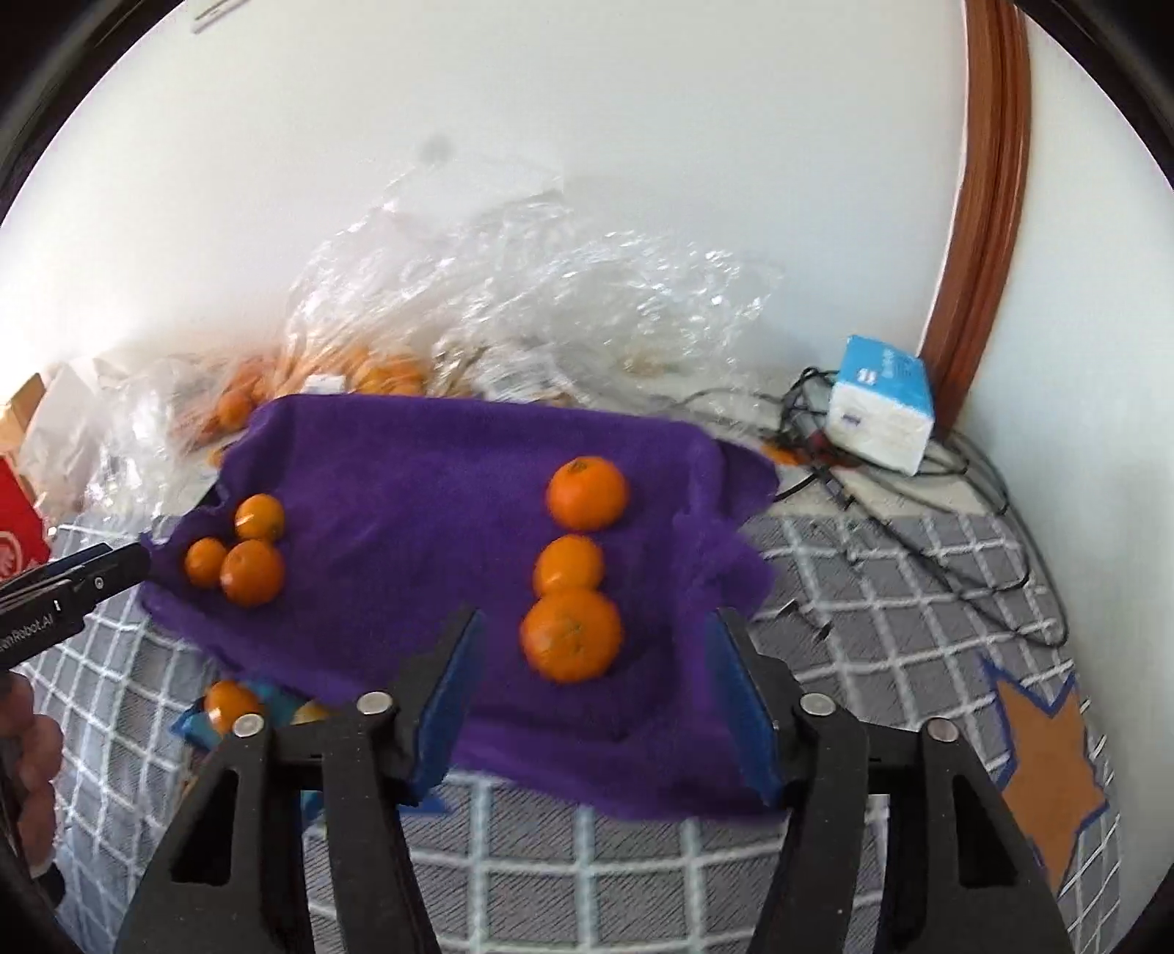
Question: Using the purple towel @ x=413, y=501 as the baseline, is the orange @ x=572, y=634 farther from the camera or closer to it?
Answer: closer

Question: Is the orange @ x=572, y=634 less wide than 1 inch?
Answer: No

